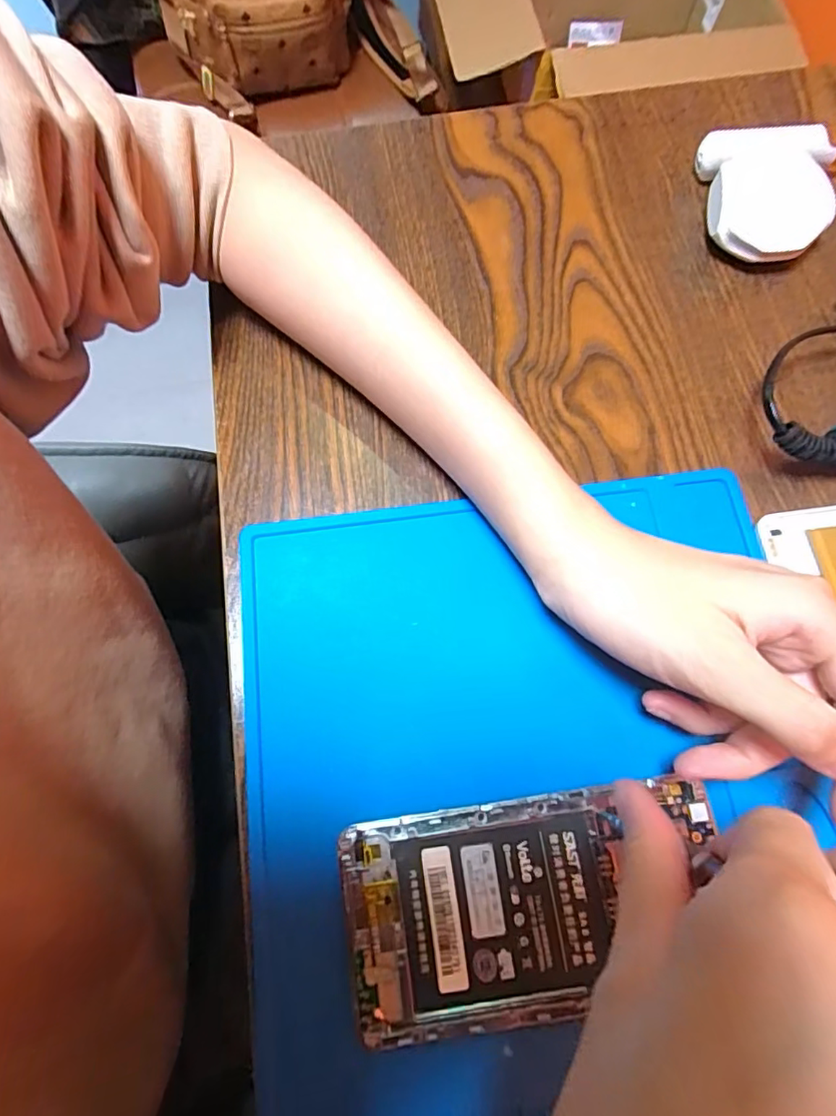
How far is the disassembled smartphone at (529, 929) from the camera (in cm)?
19.7
